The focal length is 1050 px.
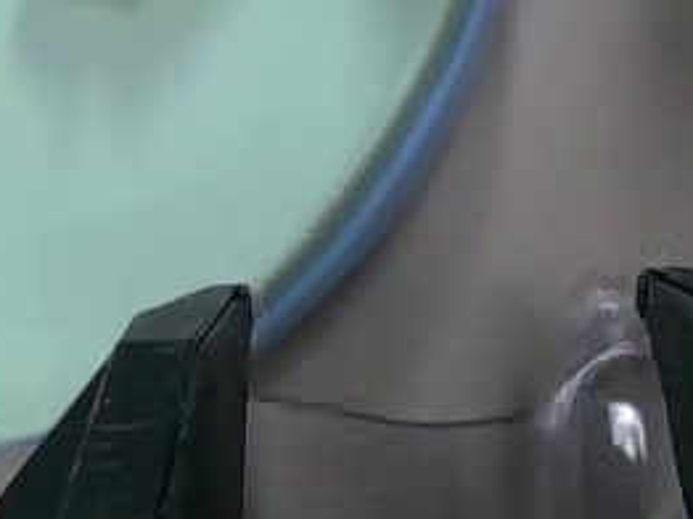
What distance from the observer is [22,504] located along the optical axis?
0.069 meters

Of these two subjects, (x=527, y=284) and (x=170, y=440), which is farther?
(x=527, y=284)

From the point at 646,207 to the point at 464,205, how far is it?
29 mm

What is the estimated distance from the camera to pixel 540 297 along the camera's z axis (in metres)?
0.158

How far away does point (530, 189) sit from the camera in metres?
0.163

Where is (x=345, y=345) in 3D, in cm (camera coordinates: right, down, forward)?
(0.0, 1.4, 17.1)

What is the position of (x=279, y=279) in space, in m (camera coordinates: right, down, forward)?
(-0.011, 0.003, 0.168)

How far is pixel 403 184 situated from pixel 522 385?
37 millimetres

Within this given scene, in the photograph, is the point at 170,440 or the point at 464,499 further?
the point at 464,499

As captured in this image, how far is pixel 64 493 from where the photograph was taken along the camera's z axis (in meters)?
0.069

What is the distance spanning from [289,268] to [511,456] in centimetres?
4.6

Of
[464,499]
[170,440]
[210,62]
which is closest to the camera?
[170,440]

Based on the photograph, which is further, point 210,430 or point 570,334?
point 570,334

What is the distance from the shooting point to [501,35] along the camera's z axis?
6.76 inches

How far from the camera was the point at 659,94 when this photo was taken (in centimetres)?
15.7

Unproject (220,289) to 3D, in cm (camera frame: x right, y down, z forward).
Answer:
(-1.2, 0.3, 10.4)

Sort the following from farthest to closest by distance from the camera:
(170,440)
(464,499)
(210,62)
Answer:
(210,62), (464,499), (170,440)

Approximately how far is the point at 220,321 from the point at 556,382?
0.077 m

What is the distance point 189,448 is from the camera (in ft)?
0.240

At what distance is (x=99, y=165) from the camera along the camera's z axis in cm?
20.5

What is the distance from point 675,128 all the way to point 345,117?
5.3 centimetres

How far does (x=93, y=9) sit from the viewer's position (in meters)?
0.220
